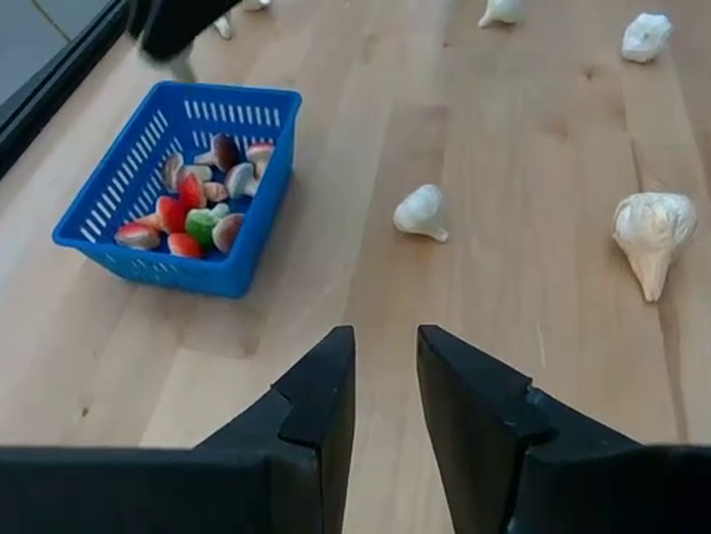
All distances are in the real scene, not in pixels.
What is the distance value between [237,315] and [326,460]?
25.0cm

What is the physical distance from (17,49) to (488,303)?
2.495 metres

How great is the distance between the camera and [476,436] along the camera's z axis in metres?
0.072

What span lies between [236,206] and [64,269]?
4.93 inches

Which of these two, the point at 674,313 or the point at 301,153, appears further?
the point at 301,153

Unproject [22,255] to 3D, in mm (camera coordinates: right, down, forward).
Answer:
(-236, -8, 332)

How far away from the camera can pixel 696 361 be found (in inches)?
10.84

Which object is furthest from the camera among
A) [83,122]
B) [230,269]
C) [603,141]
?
[83,122]

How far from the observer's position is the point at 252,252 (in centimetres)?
30.3

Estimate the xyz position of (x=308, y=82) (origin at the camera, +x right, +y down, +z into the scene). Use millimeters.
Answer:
(-42, -167, 434)

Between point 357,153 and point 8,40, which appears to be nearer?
point 357,153

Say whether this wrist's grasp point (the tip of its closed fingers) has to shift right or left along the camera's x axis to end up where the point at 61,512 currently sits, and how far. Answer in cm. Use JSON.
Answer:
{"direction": "left", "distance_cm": 2.9}

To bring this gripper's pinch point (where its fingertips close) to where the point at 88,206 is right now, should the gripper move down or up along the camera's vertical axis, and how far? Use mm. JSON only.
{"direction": "up", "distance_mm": 57}

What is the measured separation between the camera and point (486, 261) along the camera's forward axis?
0.318 m

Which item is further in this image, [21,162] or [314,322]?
[21,162]

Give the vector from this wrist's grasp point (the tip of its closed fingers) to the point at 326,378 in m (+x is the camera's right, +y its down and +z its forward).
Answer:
(-0.012, -0.002, -0.033)

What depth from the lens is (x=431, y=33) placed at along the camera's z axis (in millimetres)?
471

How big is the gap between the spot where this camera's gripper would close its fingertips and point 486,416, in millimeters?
43

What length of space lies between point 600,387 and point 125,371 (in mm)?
274

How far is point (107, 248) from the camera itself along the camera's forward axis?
0.857 ft

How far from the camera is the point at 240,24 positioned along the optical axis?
49.4 cm

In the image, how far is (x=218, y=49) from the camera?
469mm

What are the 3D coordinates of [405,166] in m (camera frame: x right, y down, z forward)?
(0.038, -0.077, 0.370)

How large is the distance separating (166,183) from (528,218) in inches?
10.28

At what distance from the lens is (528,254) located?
0.320 metres

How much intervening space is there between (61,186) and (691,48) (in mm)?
558

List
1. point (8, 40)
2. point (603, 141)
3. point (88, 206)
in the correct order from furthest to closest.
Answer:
1. point (8, 40)
2. point (603, 141)
3. point (88, 206)
